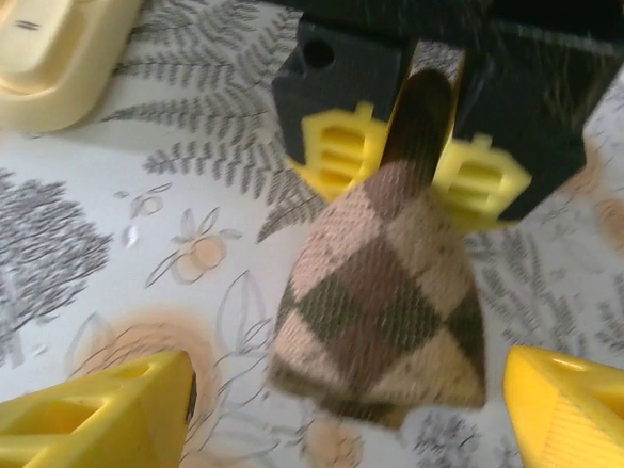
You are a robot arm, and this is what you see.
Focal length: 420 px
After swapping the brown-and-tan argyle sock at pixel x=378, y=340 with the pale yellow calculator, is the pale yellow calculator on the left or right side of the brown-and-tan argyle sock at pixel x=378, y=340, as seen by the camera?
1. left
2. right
2. right
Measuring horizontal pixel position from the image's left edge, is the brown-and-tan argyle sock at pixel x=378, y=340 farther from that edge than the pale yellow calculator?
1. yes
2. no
1. yes
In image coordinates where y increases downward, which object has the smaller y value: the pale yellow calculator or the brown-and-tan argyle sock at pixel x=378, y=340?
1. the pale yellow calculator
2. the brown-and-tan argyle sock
1. the pale yellow calculator
